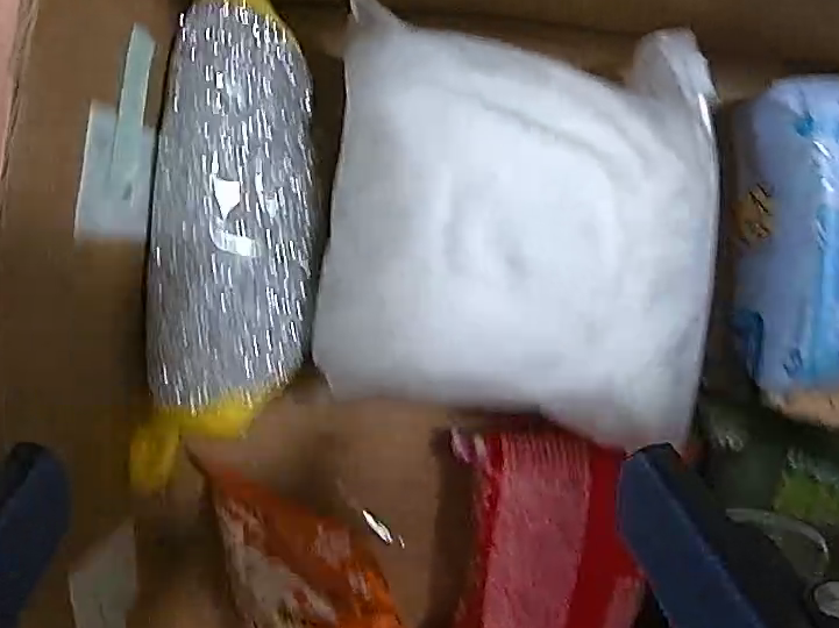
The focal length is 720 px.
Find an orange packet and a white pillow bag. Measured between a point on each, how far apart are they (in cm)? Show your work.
Orange packet: at (325, 607), depth: about 17.8 cm
White pillow bag: at (509, 225), depth: about 16.1 cm
Offset in the image plane: about 11.2 cm
Depth offset = 17.8 - 16.1 = 1.7 cm
Distance = sqrt(offset in the image plane^2 + depth offset^2) = sqrt(11.2^2 + 1.7^2) = 11.3 cm
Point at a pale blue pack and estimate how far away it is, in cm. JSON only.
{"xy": [818, 235], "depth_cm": 17.2}
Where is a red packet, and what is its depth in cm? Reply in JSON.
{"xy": [540, 579], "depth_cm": 18.7}
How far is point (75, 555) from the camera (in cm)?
15.9
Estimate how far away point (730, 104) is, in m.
0.207
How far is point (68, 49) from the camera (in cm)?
14.0
